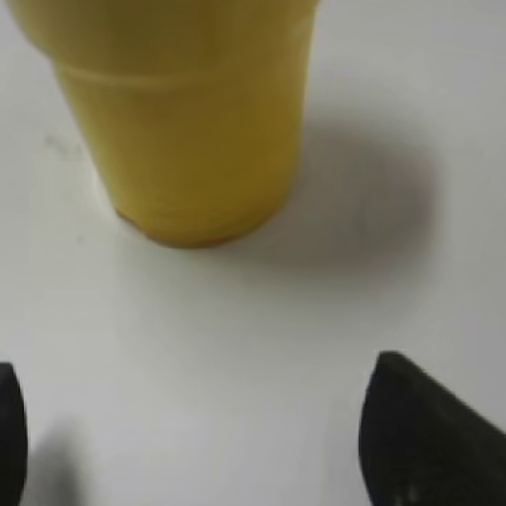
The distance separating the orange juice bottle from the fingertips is 6.0cm.
